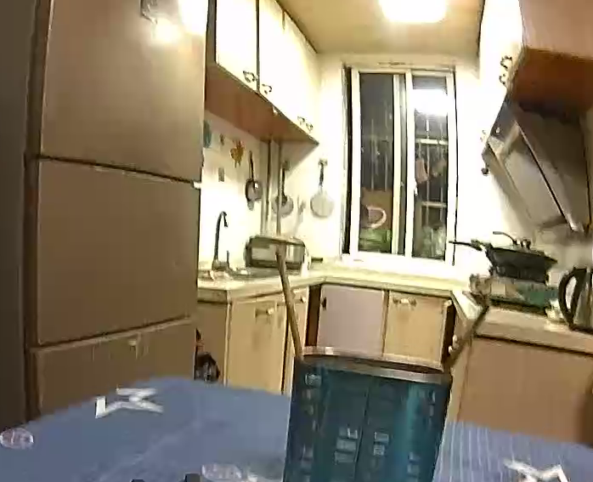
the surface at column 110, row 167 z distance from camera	1.016 metres
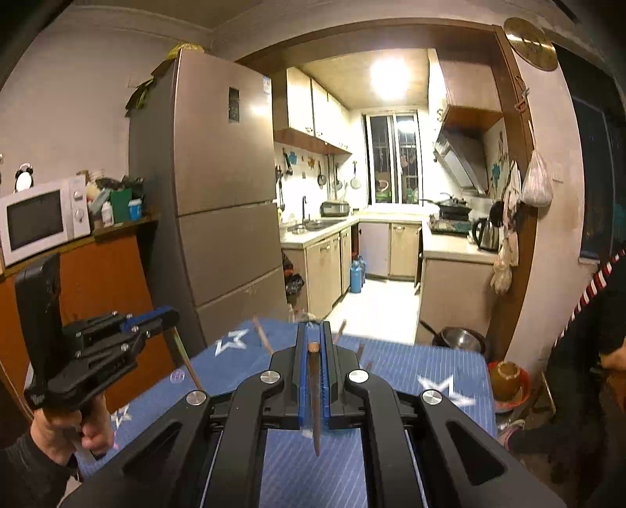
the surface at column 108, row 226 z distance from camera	0.650 metres
